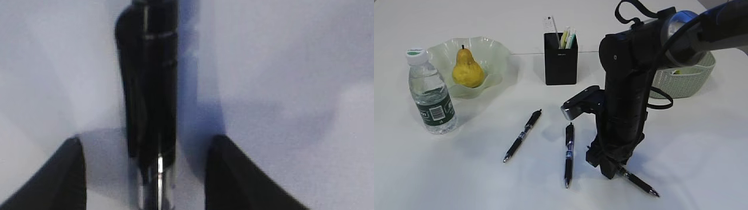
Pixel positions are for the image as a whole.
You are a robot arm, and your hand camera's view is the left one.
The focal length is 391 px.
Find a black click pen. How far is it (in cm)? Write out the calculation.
Position in the image: (149, 129)
Endpoints: (125, 114), (176, 115)
Apparent size = √((176 - 125)² + (115 - 114)²) = 51 px
Physical size ≈ 1.4 cm
Depth = focal length × physical size / apparent size = 391 × 1.4 / 51 = 10.7 cm
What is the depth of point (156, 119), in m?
0.104
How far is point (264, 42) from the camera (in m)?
0.104
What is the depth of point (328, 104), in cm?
11.0
